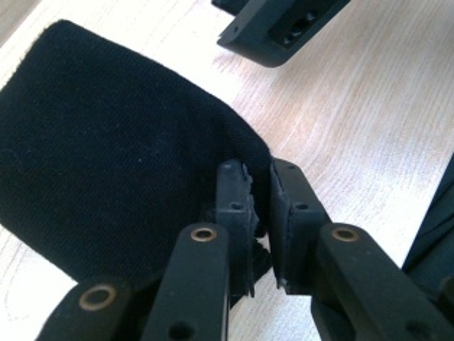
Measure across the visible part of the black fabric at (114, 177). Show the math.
Actual size: about 6.1 cm
Endpoints: (52, 262), (186, 81)
Size in the image = sqrt((186 - 52)^2 + (262 - 81)^2) = 225 px
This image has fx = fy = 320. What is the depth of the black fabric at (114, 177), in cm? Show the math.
Depth = focal length * actual size / size in the image = 320 * 6.1 / 225 = 8.7 cm
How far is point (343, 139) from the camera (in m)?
0.142
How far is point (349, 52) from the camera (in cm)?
15.0
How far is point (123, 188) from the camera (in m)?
0.083
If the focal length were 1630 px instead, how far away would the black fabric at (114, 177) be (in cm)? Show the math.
Depth = focal length * actual size / size in the image = 1630 * 6.1 / 225 = 44.2 cm
